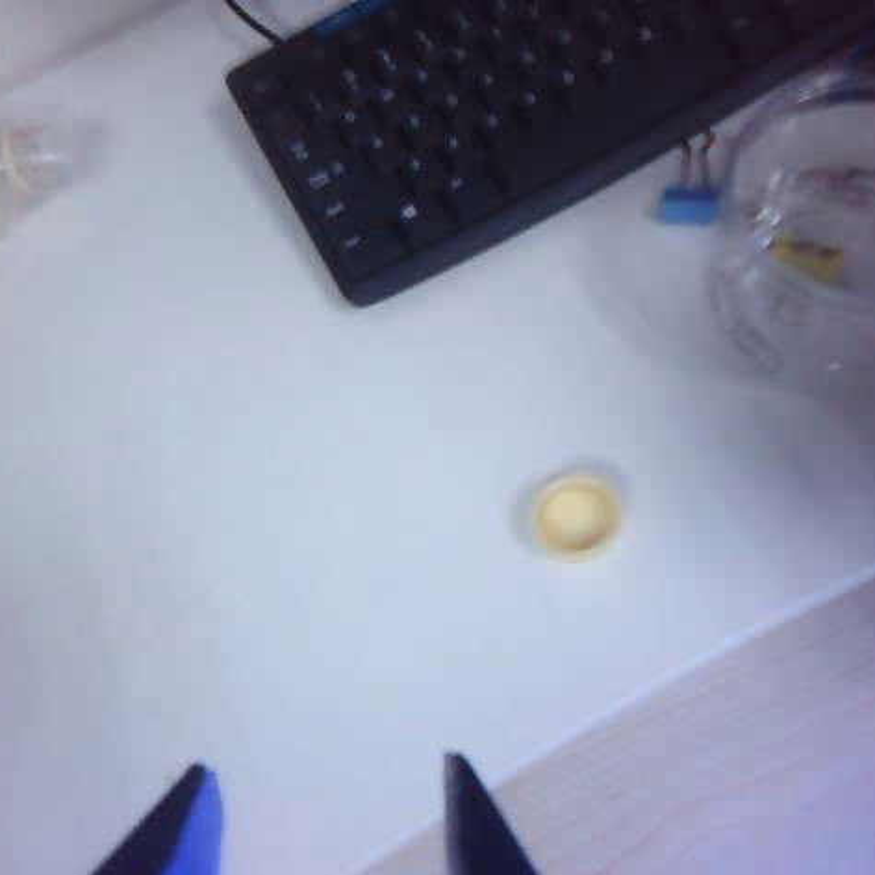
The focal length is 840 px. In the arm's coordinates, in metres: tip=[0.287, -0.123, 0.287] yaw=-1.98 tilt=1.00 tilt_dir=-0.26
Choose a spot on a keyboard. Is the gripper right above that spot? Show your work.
Keyboard: at (425, 128)
Where the gripper would land: (530, 855)
Gap right in the image ≈ -0.028 m
Gap up in the image ≈ 0.291 m
Image right, in the arm's axes = (cos(yaw), sin(yaw)) = (cos(-1.98), sin(-1.98)) = (-0.398, -0.917)
Image up, in the arm's axes = (-sin(yaw), cos(yaw)) = (0.917, -0.398)
Move = gap right × image right + gap up × image up = -0.028 × (-0.398, -0.917) + 0.291 × (0.917, -0.398) = (0.278, -0.090) m
Target = tip + move = (0.287, -0.123) + (0.278, -0.090) = (0.565, -0.213) m
Length of the move = √(0.278² + (-0.090)²) = 0.292 m
Lined up (within 0.02 m)? 0.292 ≥ 0.02, so no
